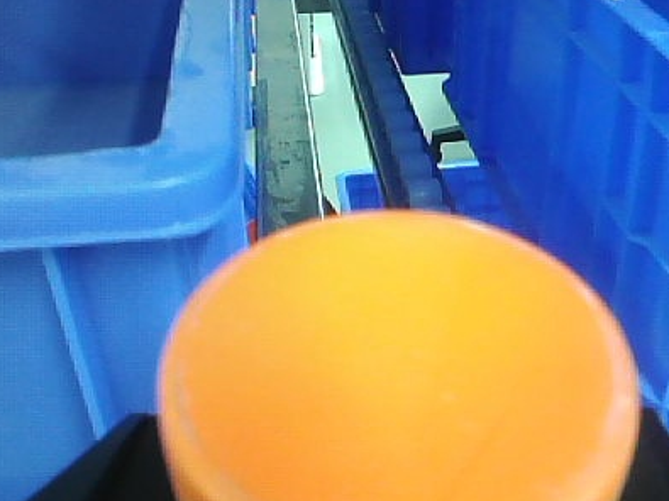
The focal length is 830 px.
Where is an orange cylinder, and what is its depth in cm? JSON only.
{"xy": [398, 391], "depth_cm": 8.0}
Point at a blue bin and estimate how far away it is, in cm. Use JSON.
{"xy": [51, 121], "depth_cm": 58.2}
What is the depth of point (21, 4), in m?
0.585
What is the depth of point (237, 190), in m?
0.200
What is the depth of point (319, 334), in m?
0.085
